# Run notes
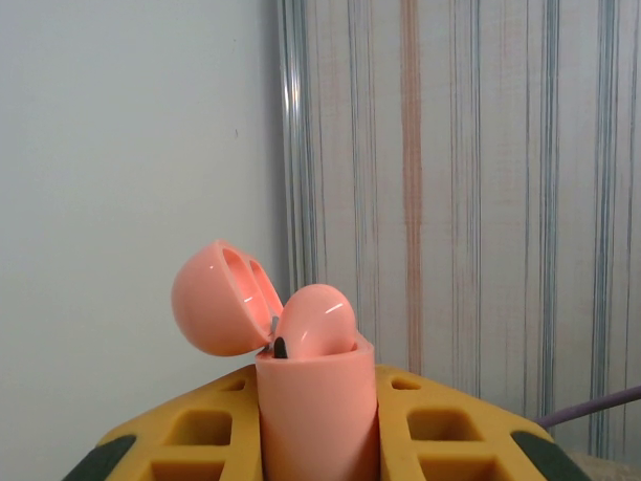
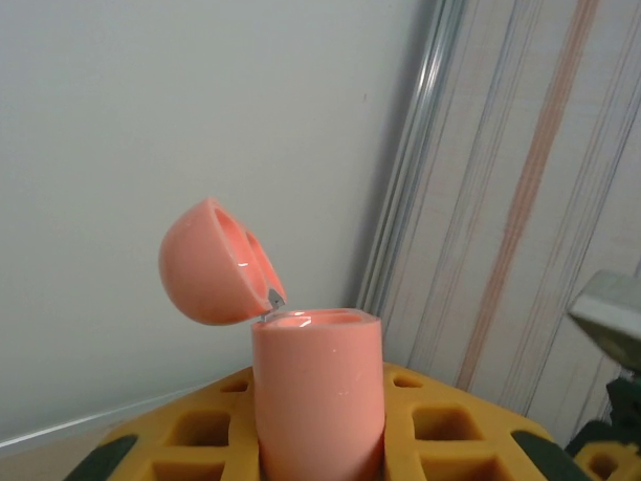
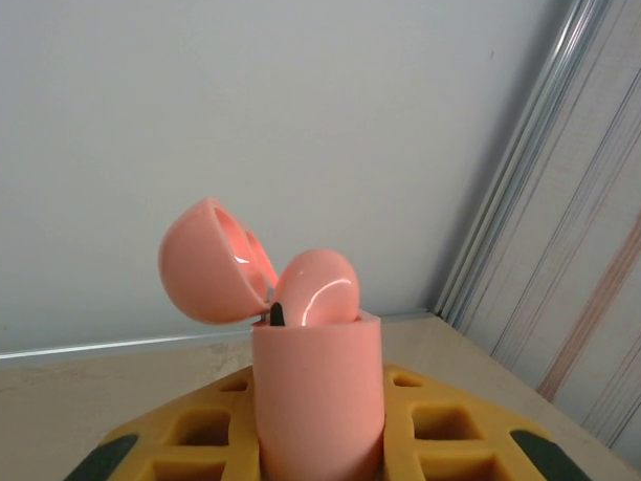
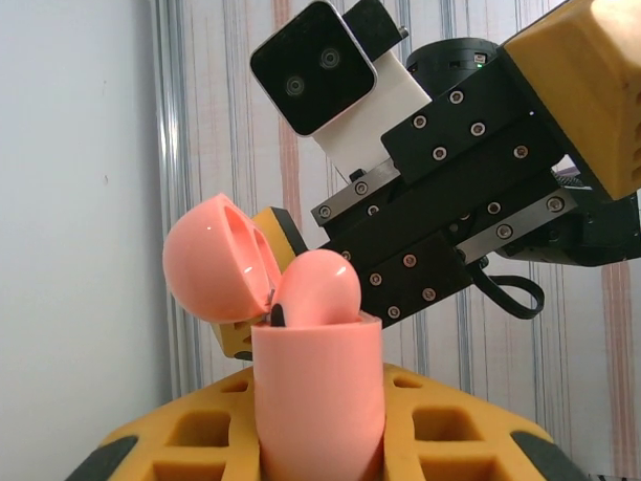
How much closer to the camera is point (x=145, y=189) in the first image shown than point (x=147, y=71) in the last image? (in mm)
218 millimetres
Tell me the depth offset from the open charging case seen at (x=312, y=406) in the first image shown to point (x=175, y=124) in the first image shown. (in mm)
632 millimetres
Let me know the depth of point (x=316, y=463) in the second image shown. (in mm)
61 millimetres
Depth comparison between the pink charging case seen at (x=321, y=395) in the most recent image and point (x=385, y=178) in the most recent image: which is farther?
point (x=385, y=178) in the most recent image
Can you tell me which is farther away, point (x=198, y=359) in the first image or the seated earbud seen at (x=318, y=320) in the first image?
point (x=198, y=359) in the first image
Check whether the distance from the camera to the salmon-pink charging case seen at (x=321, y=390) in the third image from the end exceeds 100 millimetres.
no
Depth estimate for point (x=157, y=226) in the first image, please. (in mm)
673 millimetres
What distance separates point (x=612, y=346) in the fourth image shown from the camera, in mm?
641 millimetres
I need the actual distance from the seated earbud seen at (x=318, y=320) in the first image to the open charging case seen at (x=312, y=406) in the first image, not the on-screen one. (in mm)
14 millimetres
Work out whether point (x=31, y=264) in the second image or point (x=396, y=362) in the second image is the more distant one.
point (x=396, y=362) in the second image
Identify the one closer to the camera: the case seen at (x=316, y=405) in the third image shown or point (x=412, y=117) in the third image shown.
the case seen at (x=316, y=405) in the third image shown
